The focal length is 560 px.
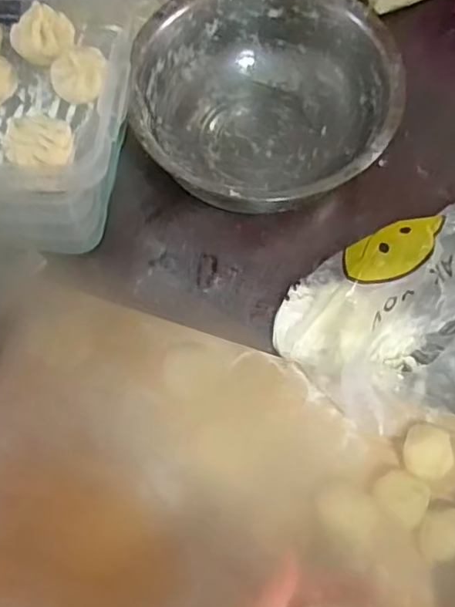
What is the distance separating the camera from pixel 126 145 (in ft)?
2.27

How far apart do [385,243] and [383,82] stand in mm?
199

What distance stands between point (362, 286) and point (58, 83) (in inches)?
13.84

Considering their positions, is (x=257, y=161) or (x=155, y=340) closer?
(x=155, y=340)

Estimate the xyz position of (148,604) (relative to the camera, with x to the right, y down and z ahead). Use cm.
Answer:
(-7.1, 27.1, 47.2)

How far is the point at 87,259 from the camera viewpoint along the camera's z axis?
623mm

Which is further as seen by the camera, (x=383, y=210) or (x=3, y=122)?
(x=383, y=210)

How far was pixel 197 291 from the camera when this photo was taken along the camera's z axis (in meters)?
0.62

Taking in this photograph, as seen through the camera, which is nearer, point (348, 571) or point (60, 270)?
point (348, 571)

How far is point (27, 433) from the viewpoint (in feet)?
1.74

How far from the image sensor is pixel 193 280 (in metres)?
0.63

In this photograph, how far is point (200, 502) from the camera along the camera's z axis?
51.3 cm

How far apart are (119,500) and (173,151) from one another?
1.337 ft

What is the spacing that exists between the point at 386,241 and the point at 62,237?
0.33 meters

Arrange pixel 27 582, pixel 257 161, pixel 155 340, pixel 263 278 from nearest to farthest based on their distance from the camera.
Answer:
1. pixel 27 582
2. pixel 155 340
3. pixel 263 278
4. pixel 257 161

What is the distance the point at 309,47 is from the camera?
71.6 centimetres

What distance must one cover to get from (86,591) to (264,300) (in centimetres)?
34.5

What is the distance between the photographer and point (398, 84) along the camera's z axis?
2.029 ft

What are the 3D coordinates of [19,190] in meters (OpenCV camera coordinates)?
(-0.204, -0.108, 0.549)

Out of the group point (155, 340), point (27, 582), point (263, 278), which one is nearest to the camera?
point (27, 582)

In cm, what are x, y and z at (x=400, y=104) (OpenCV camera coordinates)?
(17.1, -19.6, 60.9)

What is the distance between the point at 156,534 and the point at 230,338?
0.21m

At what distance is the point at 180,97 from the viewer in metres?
0.71
